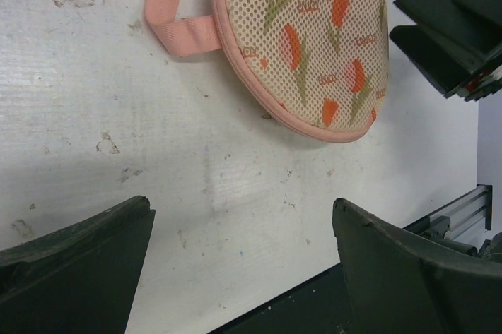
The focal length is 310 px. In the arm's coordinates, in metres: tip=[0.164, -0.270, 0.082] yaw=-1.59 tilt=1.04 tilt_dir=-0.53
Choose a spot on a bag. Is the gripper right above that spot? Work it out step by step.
Bag: pixel (303, 42)
Where the gripper would land: (176, 190)
Error right in the image ≈ 0.072 m
Error up in the image ≈ 0.101 m
Image right, in the arm's axes = (cos(yaw), sin(yaw)) = (cos(-1.59), sin(-1.59)) = (-0.019, -1.000)
Image up, in the arm's axes = (-sin(yaw), cos(yaw)) = (1.000, -0.019)
Move = error right * image right + error up * image up = 0.072 * (-0.019, -1.000) + 0.101 * (1.000, -0.019) = (0.100, -0.074) m
Goal = tip + move = (0.164, -0.270) + (0.100, -0.074) = (0.264, -0.344) m
Length of the move = sqrt(0.100^2 + (-0.074)^2) = 0.124 m
Lined up (within 0.02 m)? 0.124 >= 0.02, so no
